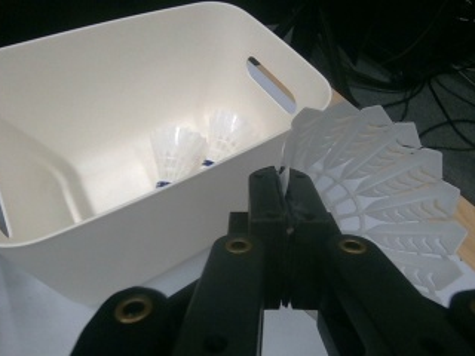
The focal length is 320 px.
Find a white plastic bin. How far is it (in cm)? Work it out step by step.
Pixel: (51, 106)
Opposite edges: (110, 23), (171, 266)
Apparent span = sqrt((171 - 110)^2 + (266 - 23)^2) = 251 px
Real span: about 22.2 cm
Depth = focal length * real span / apparent span = 320 * 22.2 / 251 = 28.3 cm
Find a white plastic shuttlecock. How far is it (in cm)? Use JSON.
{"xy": [388, 196], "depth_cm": 16.3}
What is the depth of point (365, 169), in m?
0.164
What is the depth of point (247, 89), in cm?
35.8
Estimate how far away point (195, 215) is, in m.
0.241
